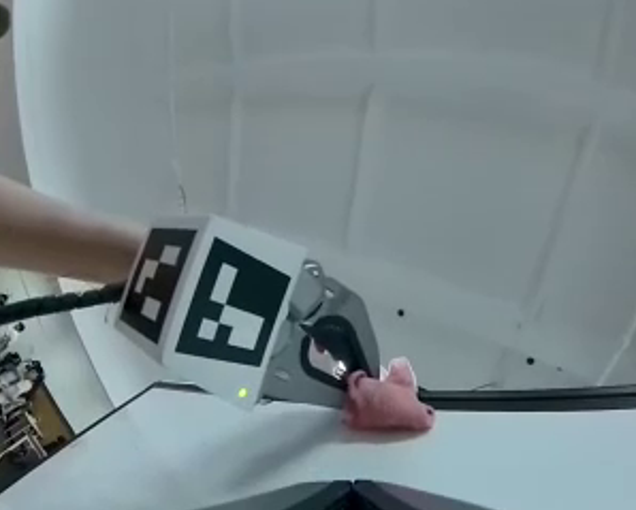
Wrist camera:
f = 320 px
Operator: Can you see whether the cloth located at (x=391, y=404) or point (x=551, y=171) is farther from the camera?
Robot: point (x=551, y=171)
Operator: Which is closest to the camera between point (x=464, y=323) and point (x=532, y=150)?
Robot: point (x=532, y=150)
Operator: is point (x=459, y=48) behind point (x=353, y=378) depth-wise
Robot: yes
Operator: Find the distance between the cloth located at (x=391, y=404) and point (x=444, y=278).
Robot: about 2.20 m
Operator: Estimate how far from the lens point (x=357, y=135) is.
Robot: about 2.39 m
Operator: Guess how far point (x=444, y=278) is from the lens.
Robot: about 2.24 m
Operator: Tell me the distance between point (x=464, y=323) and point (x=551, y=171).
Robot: about 1.19 m
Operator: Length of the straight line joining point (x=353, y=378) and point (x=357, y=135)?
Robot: about 2.39 m
